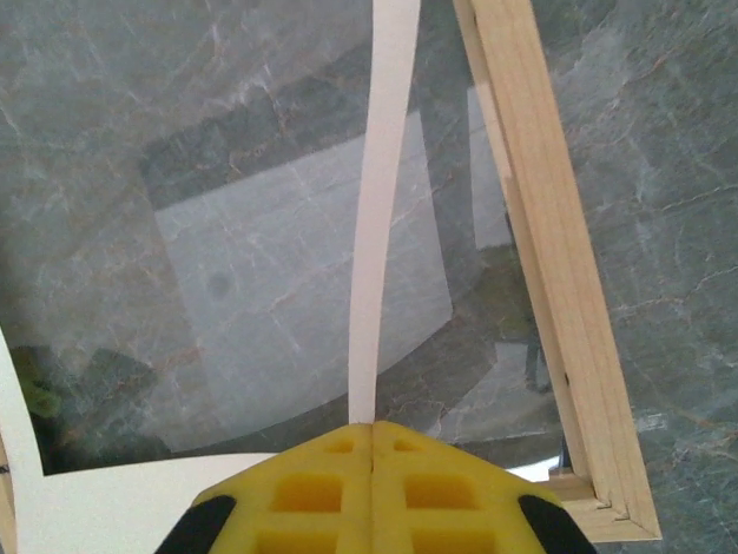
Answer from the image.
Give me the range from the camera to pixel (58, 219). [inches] Depth: 10.0 in.
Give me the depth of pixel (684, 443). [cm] Maybe 18.0 cm.
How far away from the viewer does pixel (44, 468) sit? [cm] Maybe 27.6 cm.
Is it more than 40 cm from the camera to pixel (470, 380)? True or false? false
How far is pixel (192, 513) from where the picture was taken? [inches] Pixel (192, 513) sits about 2.4 in away.
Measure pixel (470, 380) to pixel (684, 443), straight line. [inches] Around 3.4 in, point to point.
